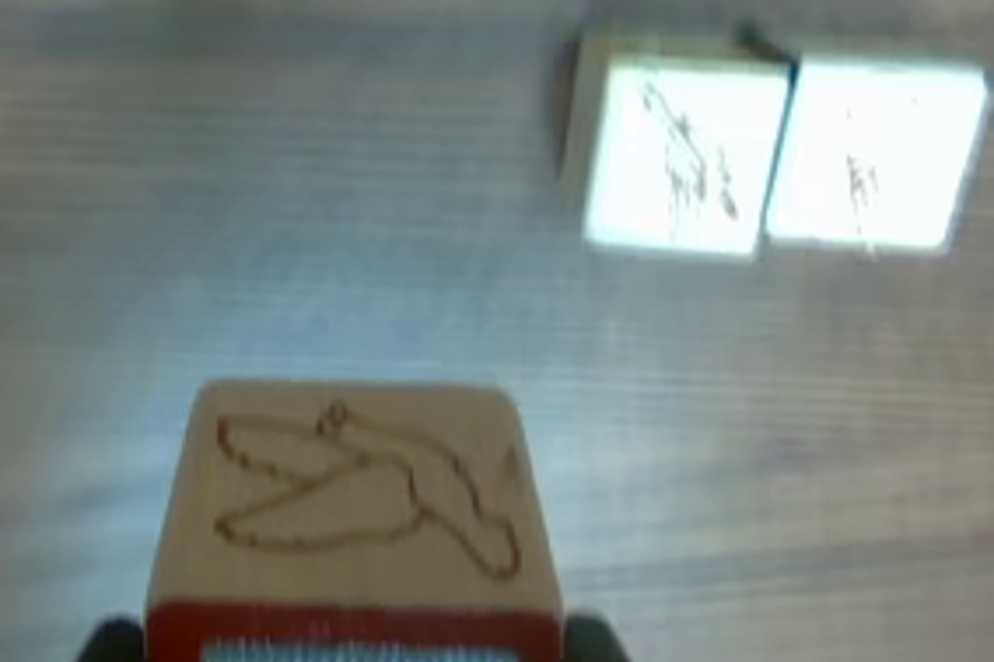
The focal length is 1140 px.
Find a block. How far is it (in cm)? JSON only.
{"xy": [355, 597], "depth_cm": 7.8}
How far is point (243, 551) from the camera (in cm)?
8.3
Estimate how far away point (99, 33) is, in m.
0.210
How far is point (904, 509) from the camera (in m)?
0.246
